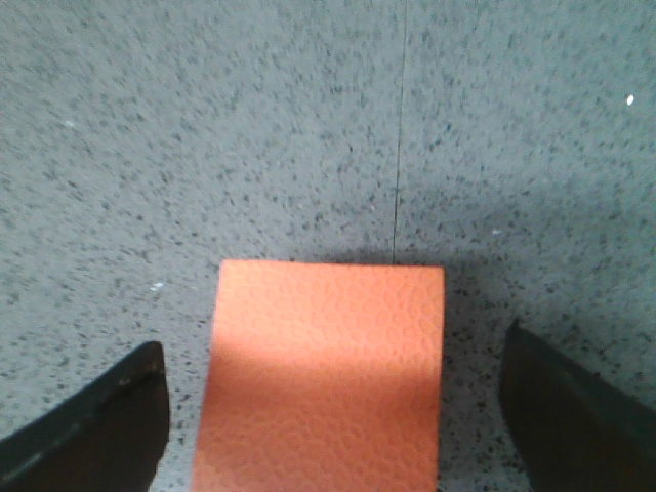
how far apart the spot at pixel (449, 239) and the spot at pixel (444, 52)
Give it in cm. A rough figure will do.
Approx. 9 cm.

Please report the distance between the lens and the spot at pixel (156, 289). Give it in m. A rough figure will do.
Approx. 0.21 m.

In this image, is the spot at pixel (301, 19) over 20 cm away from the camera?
Yes.

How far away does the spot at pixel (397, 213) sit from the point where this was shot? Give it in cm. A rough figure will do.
Approx. 20 cm.

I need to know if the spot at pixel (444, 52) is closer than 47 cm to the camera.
Yes.

